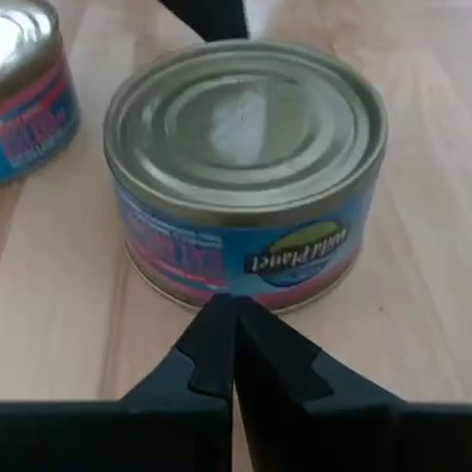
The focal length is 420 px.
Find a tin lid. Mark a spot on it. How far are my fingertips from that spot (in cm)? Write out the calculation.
Where the fingertips would meet: pixel (236, 311), depth ≈ 10.9 cm
Tin lid: pixel (244, 131), depth ≈ 11.4 cm
Ahead = object depth - fingertip depth = 11.4 - 10.9 = 0.5 cm
Right of the fingertips ≈ 0.3 cm
Down from the fingertips ≈ -4.7 cm
Distance = √(ahead² + right² + down²) = √(0.5² + 0.3² + (-4.7)²) = 4.7 cm
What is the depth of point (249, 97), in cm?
12.2
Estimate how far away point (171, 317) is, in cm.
13.1
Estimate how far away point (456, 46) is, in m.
0.213
